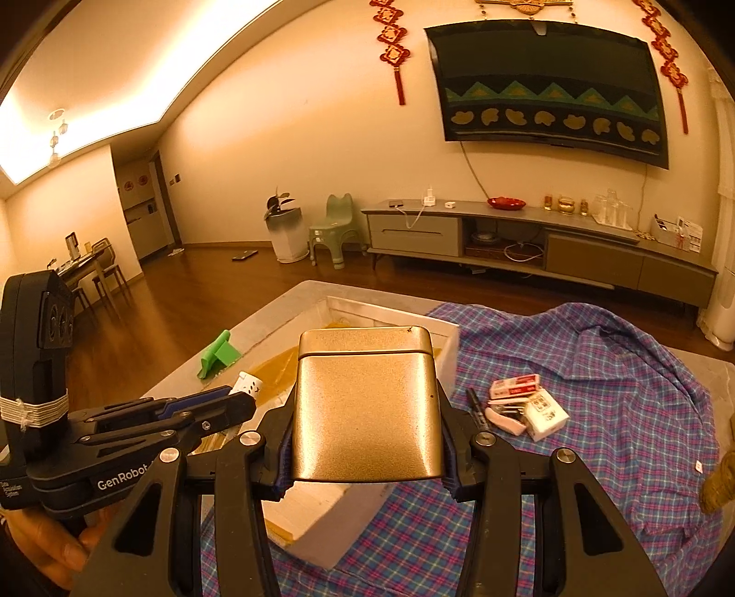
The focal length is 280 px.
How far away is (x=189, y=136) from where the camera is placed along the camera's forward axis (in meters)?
2.830

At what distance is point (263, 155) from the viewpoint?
7.721ft

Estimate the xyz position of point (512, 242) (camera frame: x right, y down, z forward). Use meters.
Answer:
(0.874, -0.412, 1.510)

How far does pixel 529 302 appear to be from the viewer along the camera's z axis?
134.5 cm

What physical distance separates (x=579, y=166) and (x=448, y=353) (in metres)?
1.636

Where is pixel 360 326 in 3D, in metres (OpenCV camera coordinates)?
(-0.010, 0.024, 0.432)

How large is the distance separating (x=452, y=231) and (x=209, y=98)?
333.7 cm

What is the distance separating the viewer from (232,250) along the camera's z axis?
3.248 metres

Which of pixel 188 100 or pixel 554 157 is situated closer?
pixel 554 157

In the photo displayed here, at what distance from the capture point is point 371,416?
0.077m

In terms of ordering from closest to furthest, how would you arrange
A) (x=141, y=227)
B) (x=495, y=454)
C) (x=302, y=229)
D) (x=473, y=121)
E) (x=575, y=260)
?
1. (x=495, y=454)
2. (x=575, y=260)
3. (x=473, y=121)
4. (x=302, y=229)
5. (x=141, y=227)

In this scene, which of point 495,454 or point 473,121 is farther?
point 473,121

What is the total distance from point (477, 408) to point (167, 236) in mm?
5833

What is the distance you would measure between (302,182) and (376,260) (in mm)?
1071

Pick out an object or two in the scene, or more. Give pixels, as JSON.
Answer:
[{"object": "black marker pen", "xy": [477, 411]}]

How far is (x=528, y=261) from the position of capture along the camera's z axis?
1319 millimetres

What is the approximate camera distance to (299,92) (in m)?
1.806

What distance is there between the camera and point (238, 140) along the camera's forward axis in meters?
2.420
